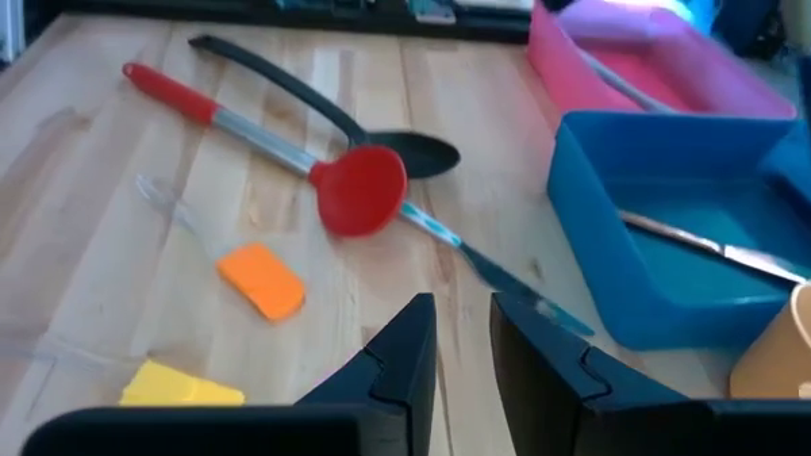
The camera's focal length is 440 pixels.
From the camera's view, is the claim 'the orange handle at (153, 81) is not right of the knife at (748, 257)' mistaken?

no

If you stood behind the camera looking the way it points, which hand would be on the side of the knife at (748, 257): left or right?

right

Which side border of the image, left or right, has more space between it and the orange handle at (153, 81)?

right

